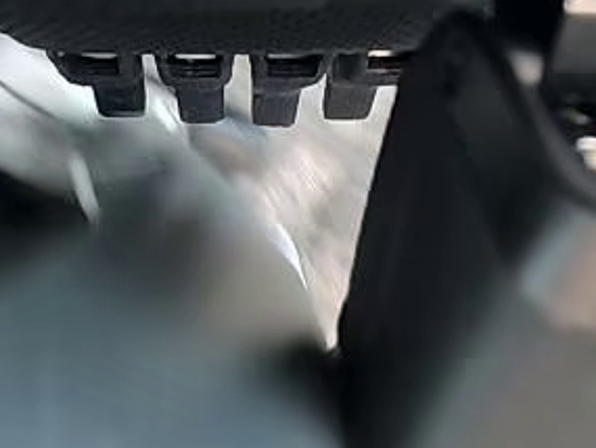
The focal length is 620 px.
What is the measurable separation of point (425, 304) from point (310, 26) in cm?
3.3

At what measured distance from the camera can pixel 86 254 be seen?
0.322 ft

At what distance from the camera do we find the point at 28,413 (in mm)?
61

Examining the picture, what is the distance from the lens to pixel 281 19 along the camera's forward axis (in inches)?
2.72

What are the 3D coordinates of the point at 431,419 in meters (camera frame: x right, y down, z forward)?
(0.013, 0.020, 0.066)

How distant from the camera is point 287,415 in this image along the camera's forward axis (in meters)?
0.080

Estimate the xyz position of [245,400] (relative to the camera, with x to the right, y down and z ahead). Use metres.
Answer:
(-0.007, 0.022, 0.077)

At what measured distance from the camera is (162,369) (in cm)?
7.3

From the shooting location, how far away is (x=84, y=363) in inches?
2.75

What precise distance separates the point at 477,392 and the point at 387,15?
4.0 cm

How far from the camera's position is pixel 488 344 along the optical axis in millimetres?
58

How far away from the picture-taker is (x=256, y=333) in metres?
0.090

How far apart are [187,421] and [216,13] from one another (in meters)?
0.045

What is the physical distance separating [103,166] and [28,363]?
81mm

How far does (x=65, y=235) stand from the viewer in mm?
102

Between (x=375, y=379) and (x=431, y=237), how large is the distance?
20 mm

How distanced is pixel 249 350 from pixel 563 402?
0.131 feet

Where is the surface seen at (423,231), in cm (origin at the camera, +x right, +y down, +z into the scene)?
(1.2, 0.1, 6.5)
